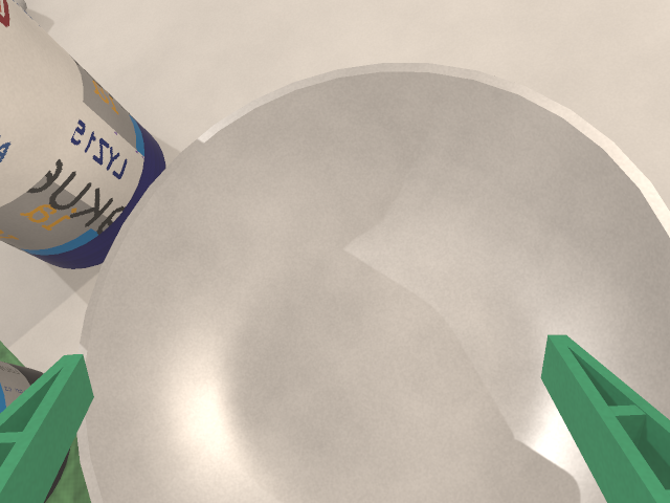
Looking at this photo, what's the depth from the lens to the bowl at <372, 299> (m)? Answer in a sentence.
The range from the camera to the bowl at <372, 299> is 0.178m.
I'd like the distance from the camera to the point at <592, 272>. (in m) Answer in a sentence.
Looking through the camera, the point at <592, 272> is about 0.153m away.
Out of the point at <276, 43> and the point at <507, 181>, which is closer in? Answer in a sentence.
The point at <276, 43> and the point at <507, 181> differ in depth, and the closer of them is the point at <507, 181>.
